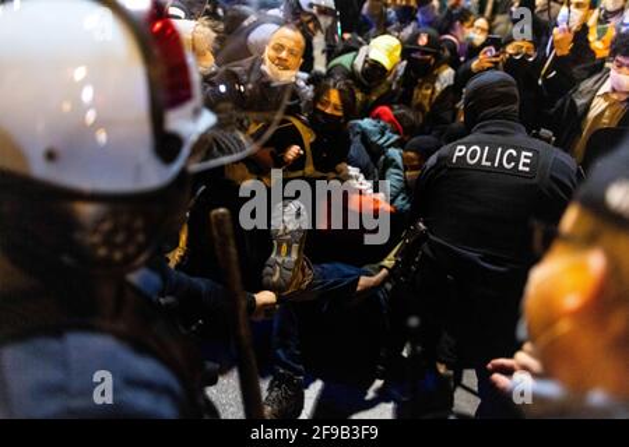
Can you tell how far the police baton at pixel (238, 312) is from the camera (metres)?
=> Close to 2.169 m.
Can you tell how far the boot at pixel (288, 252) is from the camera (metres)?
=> Close to 2.592 m.
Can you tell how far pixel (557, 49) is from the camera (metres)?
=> Close to 3.709 m.
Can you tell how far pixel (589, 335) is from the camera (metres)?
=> Close to 1.938 m.
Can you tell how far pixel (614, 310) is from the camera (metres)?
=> Close to 1.931 m.
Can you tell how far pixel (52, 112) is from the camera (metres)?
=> Close to 1.898 m.
